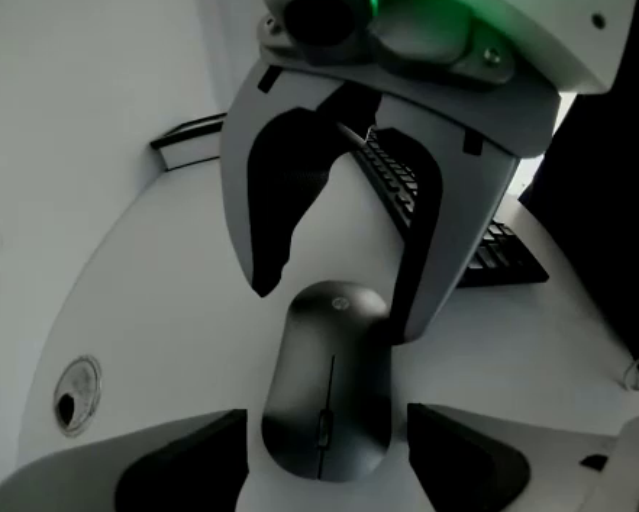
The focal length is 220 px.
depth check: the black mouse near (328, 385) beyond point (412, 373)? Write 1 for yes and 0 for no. 0
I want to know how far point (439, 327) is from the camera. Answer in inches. 5.3 in.
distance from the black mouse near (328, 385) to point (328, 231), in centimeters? 15.5 cm.
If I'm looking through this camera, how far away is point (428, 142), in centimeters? 8.2 cm.
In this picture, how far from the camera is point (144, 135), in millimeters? 345 mm.
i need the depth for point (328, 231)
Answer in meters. 0.214 m.
